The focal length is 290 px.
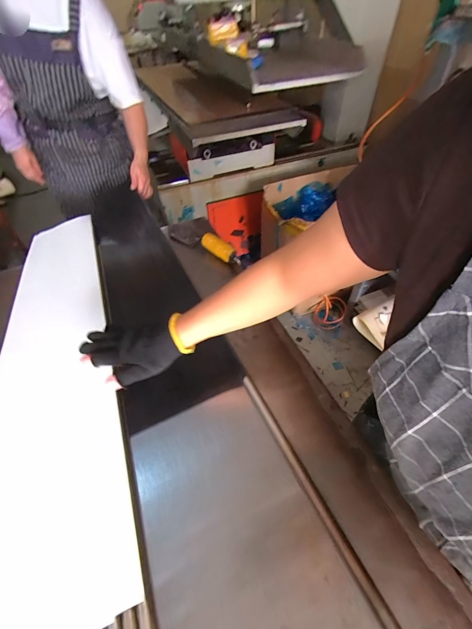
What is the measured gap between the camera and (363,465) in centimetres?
41.9

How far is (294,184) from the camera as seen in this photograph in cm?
152.8

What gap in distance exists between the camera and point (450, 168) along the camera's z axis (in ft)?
0.596

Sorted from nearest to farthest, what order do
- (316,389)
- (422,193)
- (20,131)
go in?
(422,193) < (316,389) < (20,131)

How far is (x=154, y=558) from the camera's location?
355 millimetres

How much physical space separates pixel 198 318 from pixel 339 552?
0.344 m

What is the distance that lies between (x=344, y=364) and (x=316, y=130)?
1.704 m

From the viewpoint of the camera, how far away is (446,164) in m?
0.183

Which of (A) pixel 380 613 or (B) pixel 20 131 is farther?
(B) pixel 20 131

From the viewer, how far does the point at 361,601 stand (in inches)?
12.90

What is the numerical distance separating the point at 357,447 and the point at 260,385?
17.3 cm

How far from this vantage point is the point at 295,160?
5.626 ft

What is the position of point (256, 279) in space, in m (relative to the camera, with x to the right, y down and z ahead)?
(0.028, -0.046, 0.388)

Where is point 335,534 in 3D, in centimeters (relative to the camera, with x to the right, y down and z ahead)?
(12.4, 27.6, 36.8)

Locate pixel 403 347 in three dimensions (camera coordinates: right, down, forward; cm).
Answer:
(13.9, 2.7, 24.4)

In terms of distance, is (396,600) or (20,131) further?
(20,131)

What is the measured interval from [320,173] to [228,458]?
157.8cm

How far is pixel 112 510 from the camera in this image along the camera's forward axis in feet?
1.275

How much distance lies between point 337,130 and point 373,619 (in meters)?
2.369

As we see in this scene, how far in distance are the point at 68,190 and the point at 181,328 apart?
4.122ft

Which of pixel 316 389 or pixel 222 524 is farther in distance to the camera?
pixel 316 389

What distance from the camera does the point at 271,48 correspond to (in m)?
1.702

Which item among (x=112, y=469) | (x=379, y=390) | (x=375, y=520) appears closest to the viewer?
(x=379, y=390)
